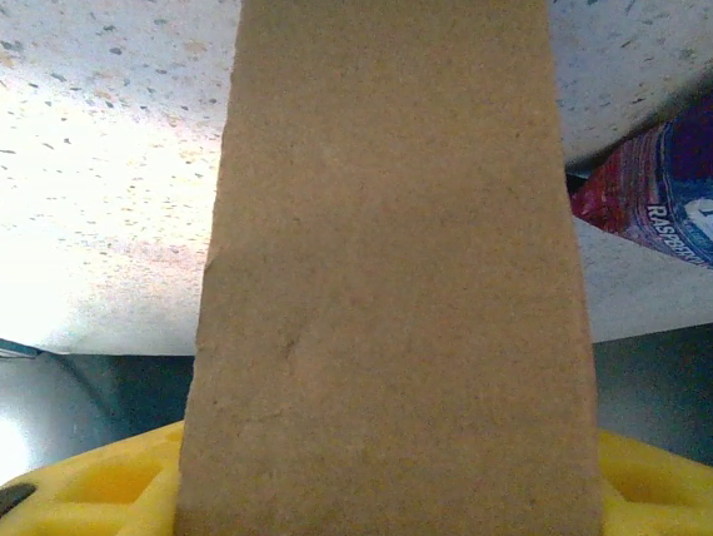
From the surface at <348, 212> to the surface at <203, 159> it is 0.09 metres.
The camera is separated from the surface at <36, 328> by 0.48 metres.
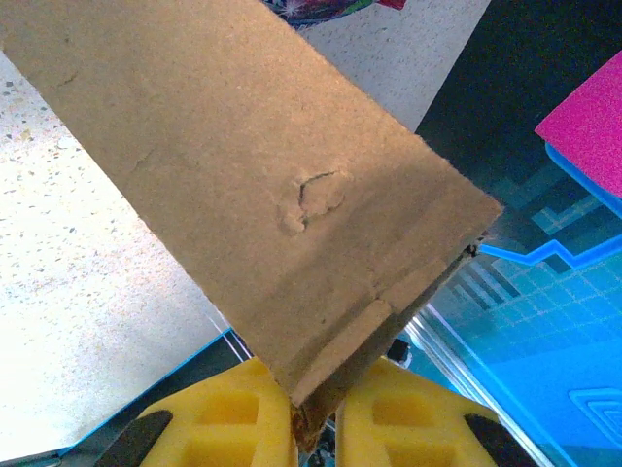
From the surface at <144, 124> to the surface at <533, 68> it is 0.45 metres.
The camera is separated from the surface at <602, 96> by 0.18 metres.
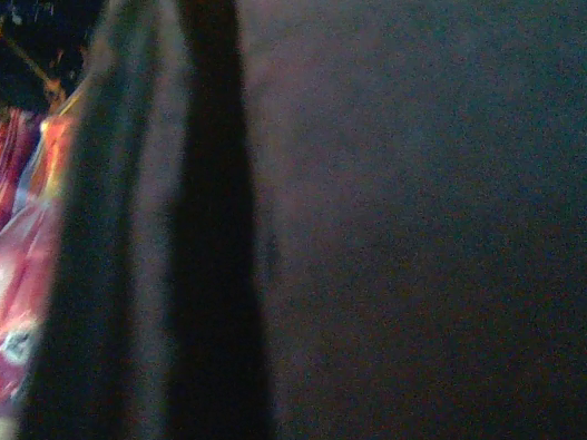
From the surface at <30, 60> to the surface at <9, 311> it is 0.13 metres.
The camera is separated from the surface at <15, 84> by 0.20 metres.
